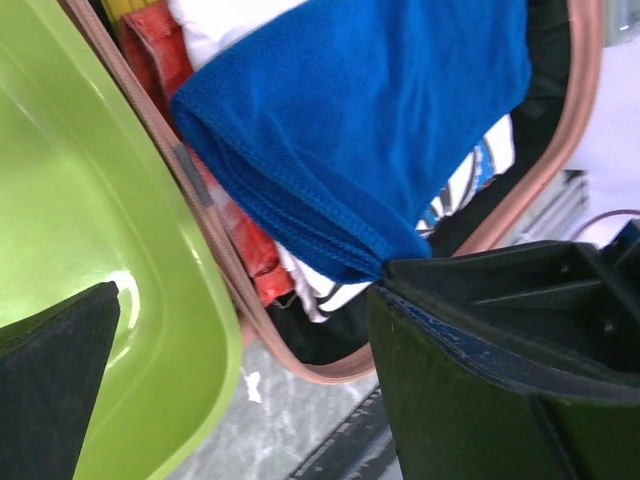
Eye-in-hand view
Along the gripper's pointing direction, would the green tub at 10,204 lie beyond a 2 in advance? yes
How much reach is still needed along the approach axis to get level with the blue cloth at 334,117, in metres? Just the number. 0.109
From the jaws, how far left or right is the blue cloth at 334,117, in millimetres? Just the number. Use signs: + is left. -44
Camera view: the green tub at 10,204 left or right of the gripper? left
